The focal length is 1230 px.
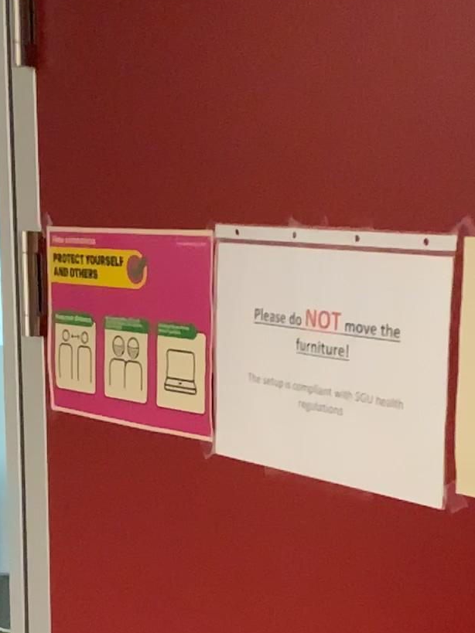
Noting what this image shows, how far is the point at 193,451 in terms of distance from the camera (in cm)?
125

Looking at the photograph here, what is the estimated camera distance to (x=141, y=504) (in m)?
1.32

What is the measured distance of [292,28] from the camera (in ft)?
3.68

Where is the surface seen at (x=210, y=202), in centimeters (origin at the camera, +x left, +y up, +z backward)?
(2, 11, -121)

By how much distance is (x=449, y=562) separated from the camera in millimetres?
1002

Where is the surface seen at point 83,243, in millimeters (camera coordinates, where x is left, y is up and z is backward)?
(166, 78, -1373)

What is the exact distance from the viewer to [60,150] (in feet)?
4.65

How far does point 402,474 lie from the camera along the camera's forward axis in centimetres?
103

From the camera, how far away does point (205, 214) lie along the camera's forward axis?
122 cm

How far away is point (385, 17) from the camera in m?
1.04

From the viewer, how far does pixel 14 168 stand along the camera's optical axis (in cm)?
148

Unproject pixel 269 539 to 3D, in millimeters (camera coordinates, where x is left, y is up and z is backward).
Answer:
(-30, -213, -1173)
